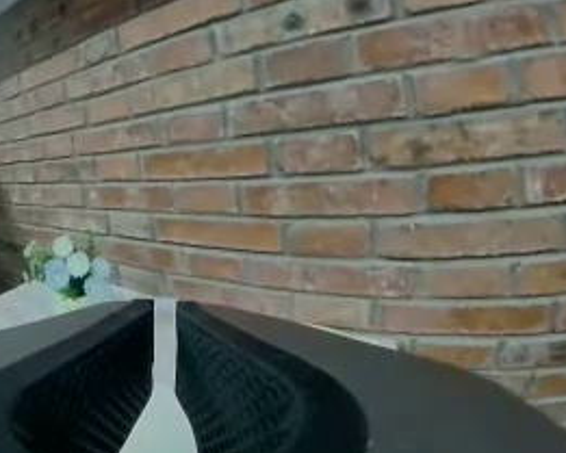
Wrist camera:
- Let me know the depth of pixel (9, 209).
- 740 millimeters.
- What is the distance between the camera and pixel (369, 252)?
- 468 millimeters.
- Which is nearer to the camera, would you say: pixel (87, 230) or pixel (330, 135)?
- Pixel (330, 135).
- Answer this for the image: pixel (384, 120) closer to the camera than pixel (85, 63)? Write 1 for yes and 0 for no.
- 1
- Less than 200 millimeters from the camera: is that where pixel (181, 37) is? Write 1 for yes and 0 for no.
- 0
